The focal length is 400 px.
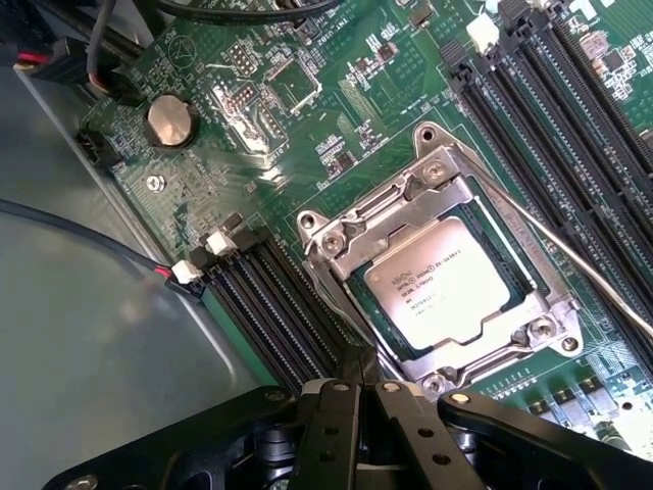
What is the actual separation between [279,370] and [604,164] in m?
0.146

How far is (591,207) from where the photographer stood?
136 mm

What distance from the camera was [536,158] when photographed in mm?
137

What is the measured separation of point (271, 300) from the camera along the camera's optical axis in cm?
17.1

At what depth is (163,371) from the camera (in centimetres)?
14.5

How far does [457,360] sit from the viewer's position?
0.505 ft

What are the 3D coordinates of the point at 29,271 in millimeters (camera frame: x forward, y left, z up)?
(124, 93, -7)

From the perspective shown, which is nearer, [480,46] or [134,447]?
[134,447]

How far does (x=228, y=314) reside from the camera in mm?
176

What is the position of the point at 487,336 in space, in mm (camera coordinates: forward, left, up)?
(149, -60, -32)

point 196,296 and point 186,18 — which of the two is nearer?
point 186,18

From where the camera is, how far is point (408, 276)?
150mm

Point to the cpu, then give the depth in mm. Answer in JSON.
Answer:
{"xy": [436, 279], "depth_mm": 148}

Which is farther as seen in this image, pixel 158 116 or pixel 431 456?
pixel 158 116

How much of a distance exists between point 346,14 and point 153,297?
0.430 ft

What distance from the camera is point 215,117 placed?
0.163 meters

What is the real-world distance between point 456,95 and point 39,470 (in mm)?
164

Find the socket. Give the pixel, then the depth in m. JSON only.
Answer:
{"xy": [336, 241], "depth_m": 0.156}

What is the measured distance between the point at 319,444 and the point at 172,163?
0.135 metres
